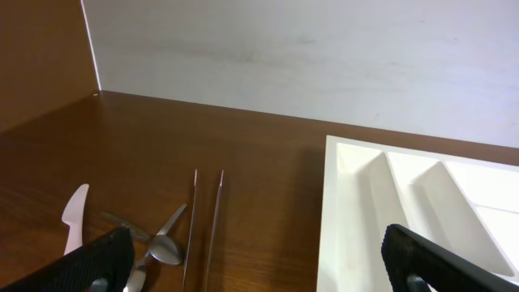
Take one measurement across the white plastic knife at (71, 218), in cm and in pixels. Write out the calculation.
Physical size ≈ 2.4 cm
Edge pixels: (61, 217), (82, 220)
Apparent size = sqrt((82 - 61)^2 + (220 - 217)^2) = 21 px
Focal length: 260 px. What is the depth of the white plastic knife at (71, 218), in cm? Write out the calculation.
Depth = focal length * physical size / apparent size = 260 * 2.4 / 21 = 29.7 cm
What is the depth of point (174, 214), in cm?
33.1
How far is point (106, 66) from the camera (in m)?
0.655
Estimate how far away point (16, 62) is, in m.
0.484
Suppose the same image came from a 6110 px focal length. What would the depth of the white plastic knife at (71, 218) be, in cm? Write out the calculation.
Depth = focal length * physical size / apparent size = 6110 * 2.4 / 21 = 698.3 cm
